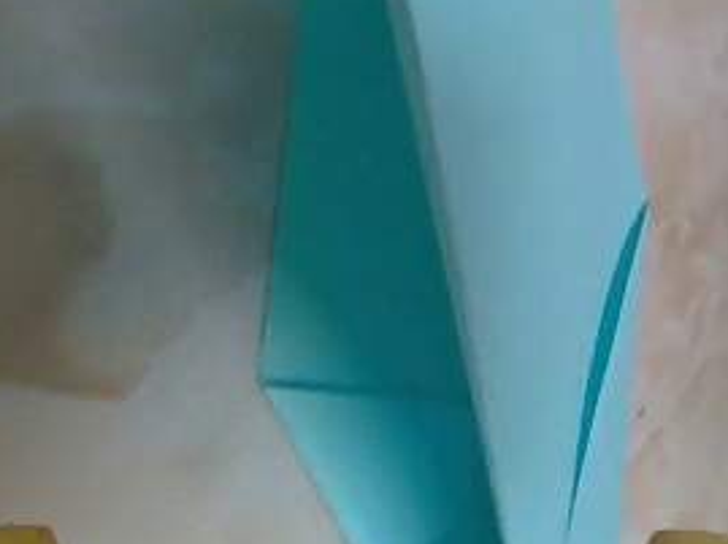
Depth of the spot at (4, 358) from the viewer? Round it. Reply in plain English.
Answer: Maybe 4 inches.
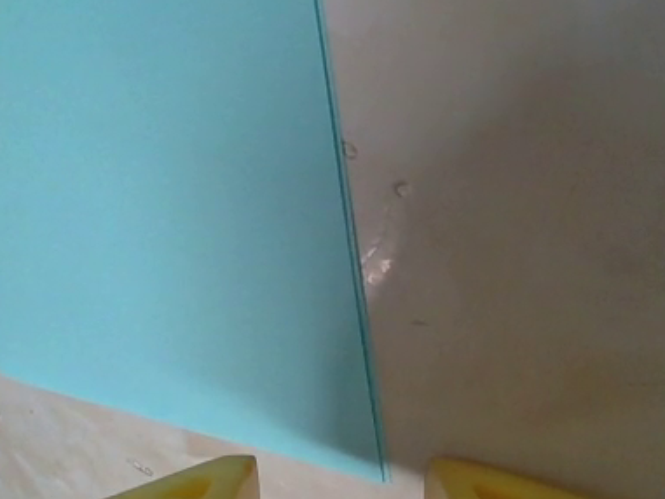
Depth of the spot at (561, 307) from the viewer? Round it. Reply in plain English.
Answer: Maybe 3 inches.
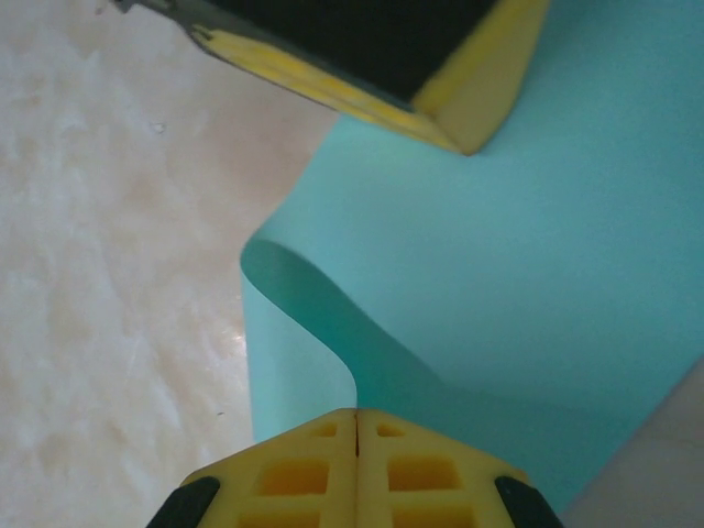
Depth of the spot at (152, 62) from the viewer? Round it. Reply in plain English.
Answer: Maybe 6 inches.
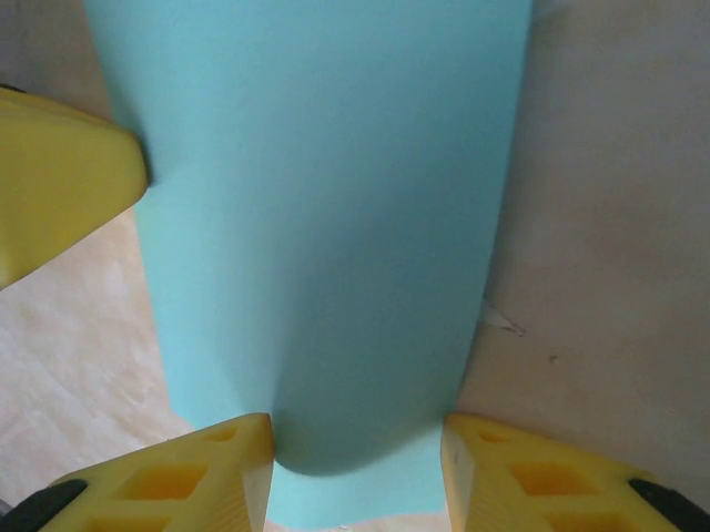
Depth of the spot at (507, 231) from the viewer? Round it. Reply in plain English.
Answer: Maybe 3 inches.
